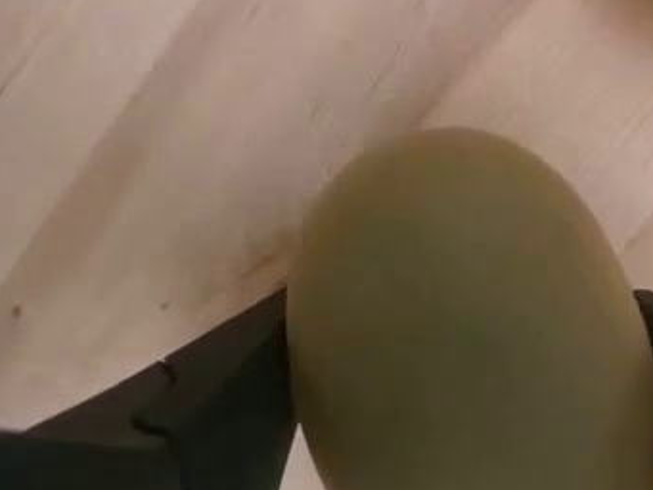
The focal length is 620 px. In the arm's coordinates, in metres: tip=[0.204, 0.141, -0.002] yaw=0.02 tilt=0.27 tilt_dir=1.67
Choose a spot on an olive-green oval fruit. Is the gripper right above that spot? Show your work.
Olive-green oval fruit: at (477, 389)
Where the gripper would land: (479, 310)
Gap right in the picture ≈ -0.002 m
Gap up in the picture ≈ -0.003 m
Picture right, in the arm's axes = (cos(yaw), sin(yaw)) = (cos(0.02), sin(0.02)) = (1.000, 0.020)
Picture up, in the arm's axes = (-sin(yaw), cos(yaw)) = (-0.020, 1.000)
Move = gap right · picture right + gap up · picture up = -0.002 · (1.000, 0.020) + (-0.003) · (-0.020, 1.000) = (-0.002, -0.003) m
Goal = tip + move = (0.204, 0.141) + (-0.002, -0.003) = (0.202, 0.138) m
Distance to move = √((-0.002)² + (-0.003)²) = 0.004 m
Lined up (within 0.02 m)? 0.004 < 0.02, so yes
